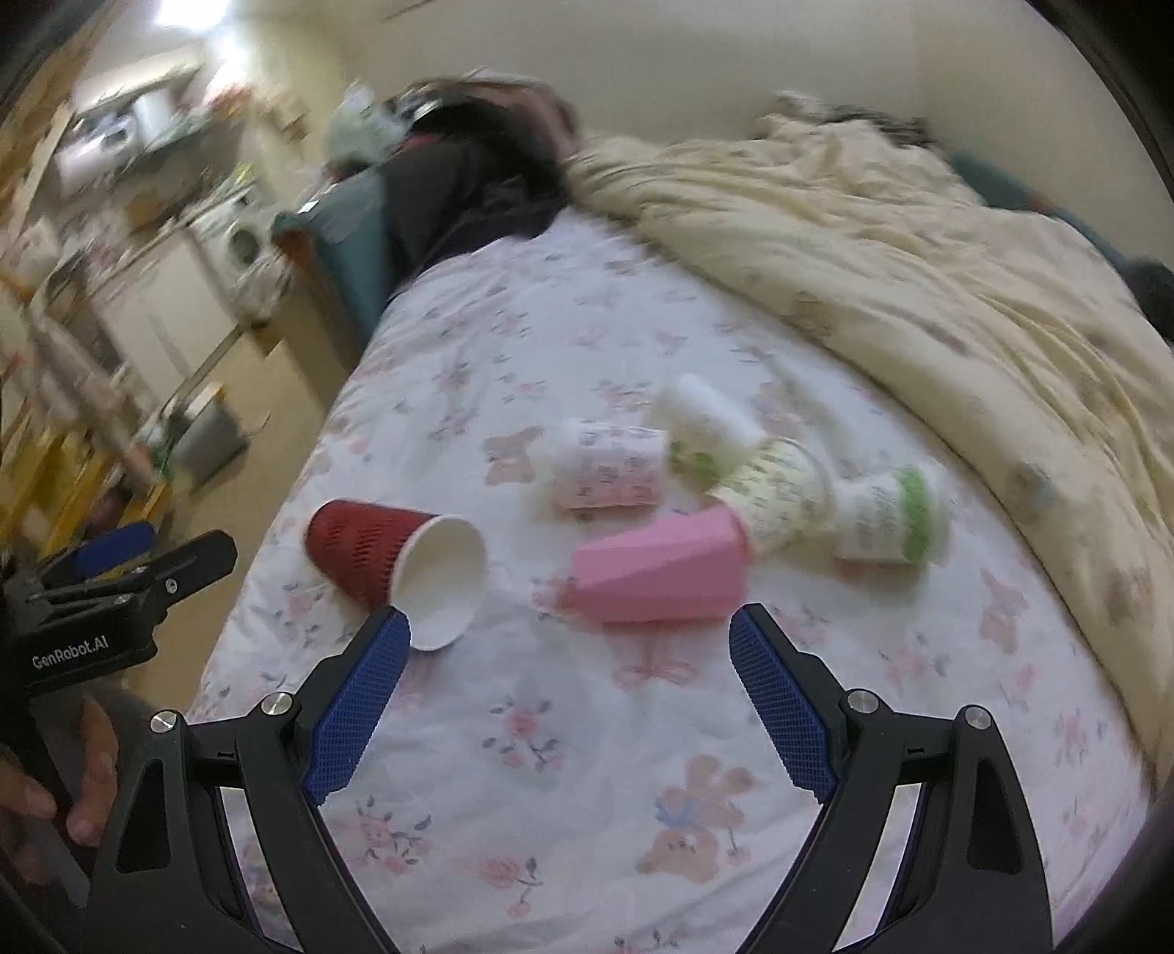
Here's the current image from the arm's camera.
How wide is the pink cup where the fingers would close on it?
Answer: roughly 6 cm
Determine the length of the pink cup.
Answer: roughly 10 cm
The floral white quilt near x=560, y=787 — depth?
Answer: roughly 22 cm
